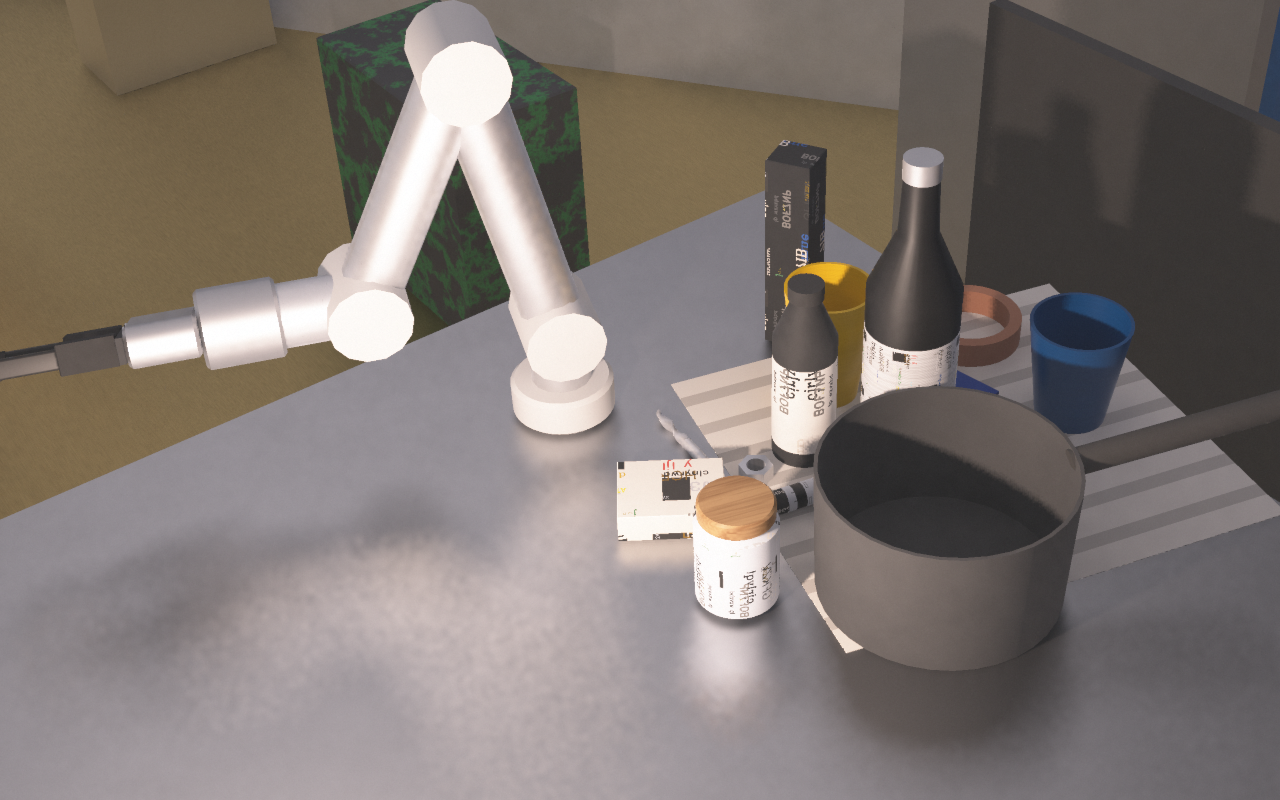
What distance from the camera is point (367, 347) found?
1.394 meters

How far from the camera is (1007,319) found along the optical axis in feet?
5.175

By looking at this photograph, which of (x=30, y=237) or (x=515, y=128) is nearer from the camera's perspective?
(x=515, y=128)

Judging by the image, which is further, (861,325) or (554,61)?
(554,61)

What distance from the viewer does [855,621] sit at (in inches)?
49.97

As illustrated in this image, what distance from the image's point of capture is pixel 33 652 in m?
1.315

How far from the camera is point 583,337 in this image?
1442mm

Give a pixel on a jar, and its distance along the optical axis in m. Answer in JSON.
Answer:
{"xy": [736, 547], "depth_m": 1.256}

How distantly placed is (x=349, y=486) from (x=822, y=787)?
1.660 feet

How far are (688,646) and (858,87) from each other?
2.746m

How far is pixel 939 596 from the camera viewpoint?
120.8 centimetres

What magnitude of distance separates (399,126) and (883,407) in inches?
17.28

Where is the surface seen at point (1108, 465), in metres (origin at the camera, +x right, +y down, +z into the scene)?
(0.352, 0.049, 1.270)

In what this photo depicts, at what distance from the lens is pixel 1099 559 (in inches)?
52.83

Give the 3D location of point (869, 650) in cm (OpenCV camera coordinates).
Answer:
(17.3, 18.9, 127.5)

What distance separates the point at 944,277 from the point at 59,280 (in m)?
2.574

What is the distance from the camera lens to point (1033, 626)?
1.254 meters

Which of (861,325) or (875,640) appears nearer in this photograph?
(875,640)
